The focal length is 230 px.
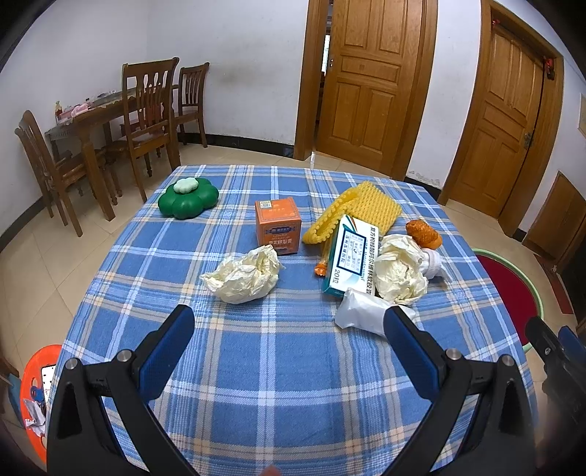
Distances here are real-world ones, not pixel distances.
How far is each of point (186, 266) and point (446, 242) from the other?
1.247 ft

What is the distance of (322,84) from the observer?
173.4 cm

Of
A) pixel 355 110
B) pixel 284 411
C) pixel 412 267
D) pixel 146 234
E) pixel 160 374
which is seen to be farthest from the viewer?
pixel 355 110

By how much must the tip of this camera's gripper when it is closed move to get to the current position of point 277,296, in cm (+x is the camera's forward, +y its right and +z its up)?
(8.8, -1.3, -1.9)

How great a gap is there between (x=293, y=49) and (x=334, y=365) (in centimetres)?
198.1

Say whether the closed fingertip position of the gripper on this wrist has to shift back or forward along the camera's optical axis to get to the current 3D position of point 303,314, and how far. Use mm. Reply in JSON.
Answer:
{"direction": "forward", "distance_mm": 74}

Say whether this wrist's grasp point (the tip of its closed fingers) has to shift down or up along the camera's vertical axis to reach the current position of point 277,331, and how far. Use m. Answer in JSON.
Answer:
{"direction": "down", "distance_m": 0.045}

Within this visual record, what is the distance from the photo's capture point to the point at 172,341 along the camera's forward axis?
3.10 inches

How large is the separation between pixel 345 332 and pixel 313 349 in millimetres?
35

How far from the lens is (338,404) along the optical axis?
141 millimetres

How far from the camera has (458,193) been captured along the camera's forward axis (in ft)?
5.447

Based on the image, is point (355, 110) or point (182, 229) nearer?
point (182, 229)

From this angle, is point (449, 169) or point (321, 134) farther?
point (321, 134)

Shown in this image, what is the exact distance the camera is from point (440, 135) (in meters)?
1.294

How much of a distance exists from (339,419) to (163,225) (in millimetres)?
312

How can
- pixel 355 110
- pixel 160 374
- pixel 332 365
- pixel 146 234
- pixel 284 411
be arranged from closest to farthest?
pixel 160 374, pixel 284 411, pixel 332 365, pixel 146 234, pixel 355 110

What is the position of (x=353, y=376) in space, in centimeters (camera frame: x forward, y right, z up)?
(16.0, 5.3, -11.3)

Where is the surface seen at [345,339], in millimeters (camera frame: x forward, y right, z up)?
(187, 50, -88)

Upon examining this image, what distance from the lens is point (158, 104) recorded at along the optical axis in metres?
1.021

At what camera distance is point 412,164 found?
154.7cm

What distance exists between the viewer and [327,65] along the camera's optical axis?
1553 mm

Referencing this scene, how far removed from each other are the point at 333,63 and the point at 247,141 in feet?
3.672

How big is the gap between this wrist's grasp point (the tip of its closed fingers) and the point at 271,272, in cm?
7.6

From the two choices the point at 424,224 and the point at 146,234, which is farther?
the point at 146,234

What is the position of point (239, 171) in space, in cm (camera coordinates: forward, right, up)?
(42.3, -10.0, 14.0)

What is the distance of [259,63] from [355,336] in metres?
2.069

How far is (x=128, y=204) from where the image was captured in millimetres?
1285
